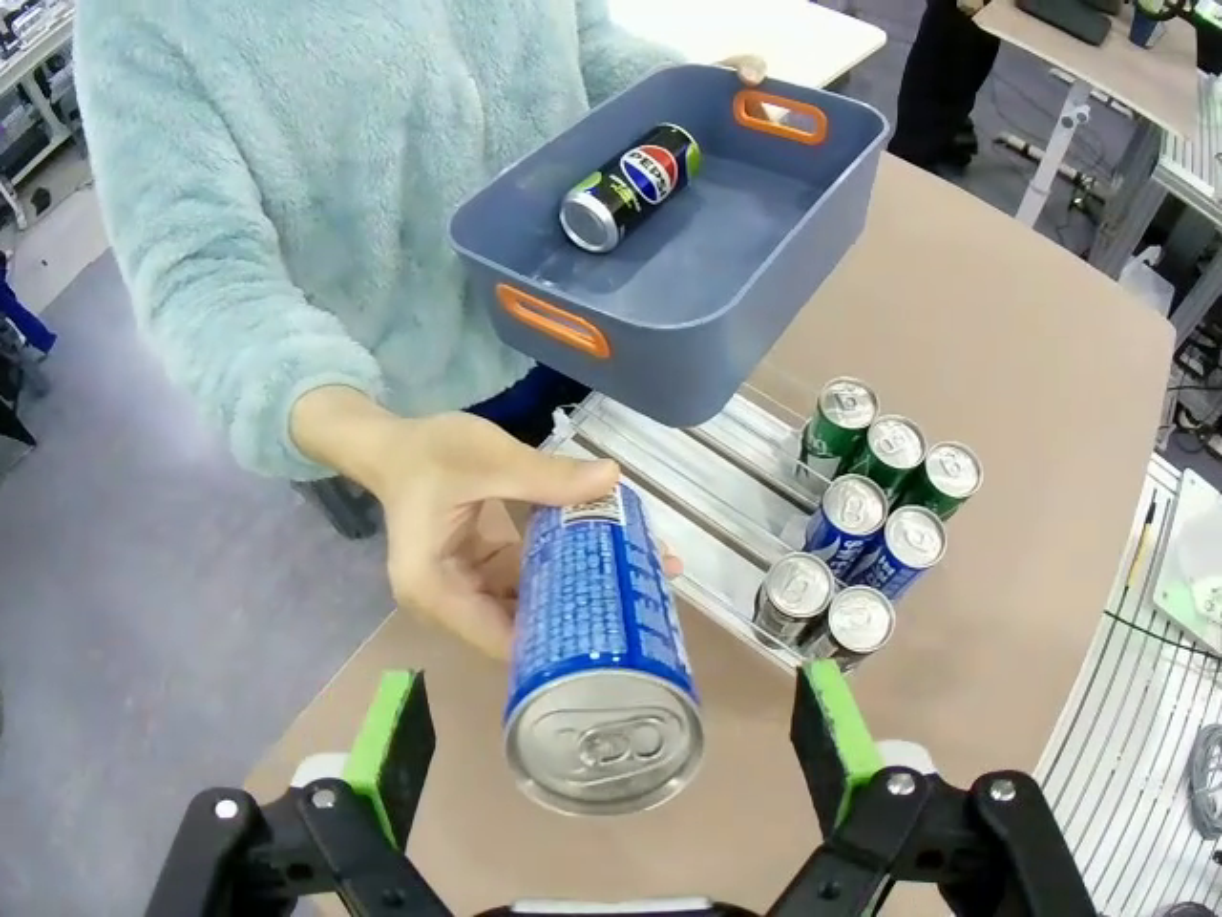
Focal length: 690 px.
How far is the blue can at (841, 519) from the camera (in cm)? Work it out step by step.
Physical span ≈ 5.0 cm
Endpoints: (820, 504), (872, 541)
Span in the image = √((872 - 820)² + (541 - 504)²) = 64 px
Distance = focal length × physical span / span in the image = 690 × 5.0 / 64 = 53.9 cm
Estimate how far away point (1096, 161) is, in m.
2.288
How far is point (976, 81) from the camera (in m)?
1.739
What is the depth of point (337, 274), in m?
0.506
